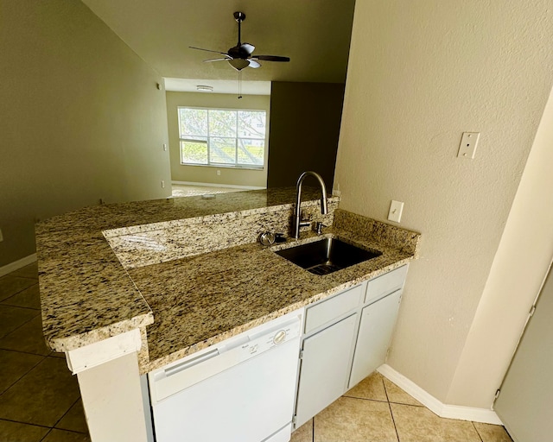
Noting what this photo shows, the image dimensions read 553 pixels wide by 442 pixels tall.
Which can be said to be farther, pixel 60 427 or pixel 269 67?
pixel 269 67

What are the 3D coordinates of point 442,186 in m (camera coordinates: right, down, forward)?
(0.81, -0.17, 1.31)

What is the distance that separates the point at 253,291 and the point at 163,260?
1.51 feet

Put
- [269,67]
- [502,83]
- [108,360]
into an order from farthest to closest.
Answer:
1. [269,67]
2. [502,83]
3. [108,360]

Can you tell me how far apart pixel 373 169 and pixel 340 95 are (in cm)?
375

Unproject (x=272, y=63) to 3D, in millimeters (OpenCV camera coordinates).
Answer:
(-60, -2441, 4168)

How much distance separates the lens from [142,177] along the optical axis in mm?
4766

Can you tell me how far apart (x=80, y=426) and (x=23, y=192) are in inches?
96.8

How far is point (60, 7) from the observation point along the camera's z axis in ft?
9.53

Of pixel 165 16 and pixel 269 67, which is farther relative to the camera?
pixel 269 67

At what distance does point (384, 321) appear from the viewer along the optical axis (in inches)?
59.6

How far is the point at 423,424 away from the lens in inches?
57.7

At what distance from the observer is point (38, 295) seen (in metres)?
2.28

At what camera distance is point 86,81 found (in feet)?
11.0

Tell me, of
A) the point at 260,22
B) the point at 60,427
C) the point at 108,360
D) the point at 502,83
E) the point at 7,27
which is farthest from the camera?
the point at 260,22

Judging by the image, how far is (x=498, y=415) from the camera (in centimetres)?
147

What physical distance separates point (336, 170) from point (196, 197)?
0.92 meters

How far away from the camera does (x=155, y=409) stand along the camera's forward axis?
0.75m

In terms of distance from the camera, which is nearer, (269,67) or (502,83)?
(502,83)

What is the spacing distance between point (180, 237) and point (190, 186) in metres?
7.13

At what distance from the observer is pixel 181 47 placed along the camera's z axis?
3936 millimetres

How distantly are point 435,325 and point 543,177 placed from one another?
0.86 m

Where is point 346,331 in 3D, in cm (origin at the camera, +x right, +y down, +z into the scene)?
(34, 53, 130)
